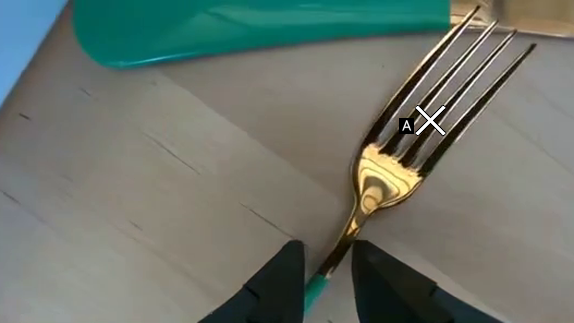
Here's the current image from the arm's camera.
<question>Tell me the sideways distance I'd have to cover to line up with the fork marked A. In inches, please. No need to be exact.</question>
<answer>right: 1 in</answer>
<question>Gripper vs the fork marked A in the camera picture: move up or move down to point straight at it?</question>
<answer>up</answer>
